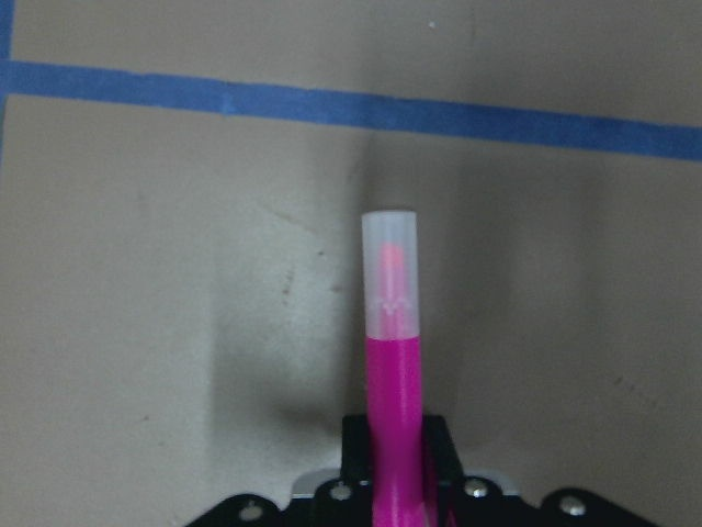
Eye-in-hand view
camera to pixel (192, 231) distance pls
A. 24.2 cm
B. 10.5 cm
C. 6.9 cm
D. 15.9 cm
D
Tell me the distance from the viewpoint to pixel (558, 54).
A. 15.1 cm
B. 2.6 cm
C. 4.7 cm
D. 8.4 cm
A
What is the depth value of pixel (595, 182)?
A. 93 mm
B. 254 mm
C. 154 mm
C
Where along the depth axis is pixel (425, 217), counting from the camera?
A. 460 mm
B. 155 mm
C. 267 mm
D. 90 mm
B
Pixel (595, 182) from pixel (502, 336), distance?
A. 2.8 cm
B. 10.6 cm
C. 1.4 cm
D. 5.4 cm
D
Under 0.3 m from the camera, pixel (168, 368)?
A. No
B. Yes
B
